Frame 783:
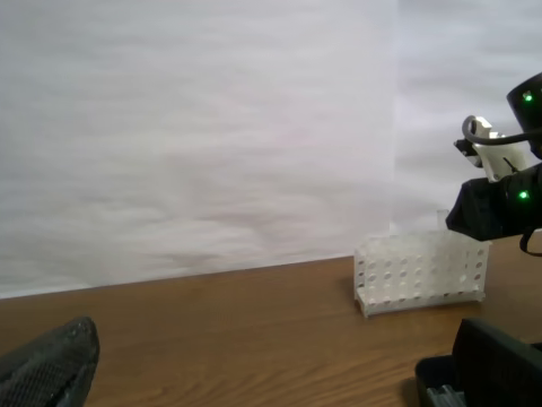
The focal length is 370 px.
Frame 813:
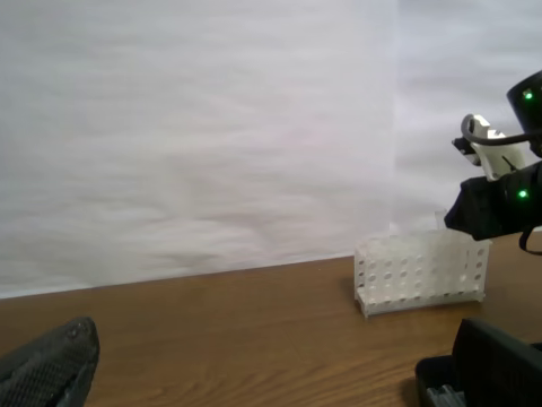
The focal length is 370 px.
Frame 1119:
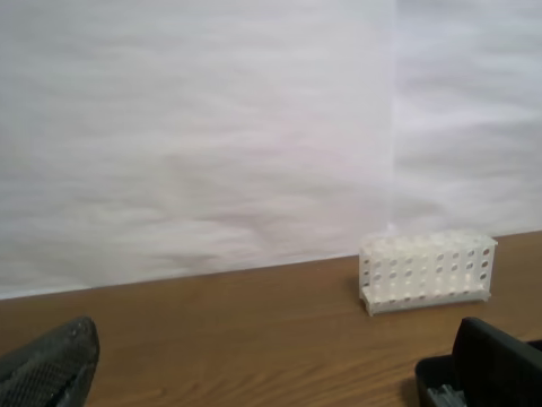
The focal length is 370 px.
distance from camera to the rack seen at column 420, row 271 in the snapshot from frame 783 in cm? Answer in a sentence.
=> The distance between the lens and the rack seen at column 420, row 271 in the snapshot from frame 783 is 50.8 centimetres.
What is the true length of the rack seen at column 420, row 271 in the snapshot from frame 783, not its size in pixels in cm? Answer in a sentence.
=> The true length of the rack seen at column 420, row 271 in the snapshot from frame 783, not its pixel size, is 19.0 centimetres.
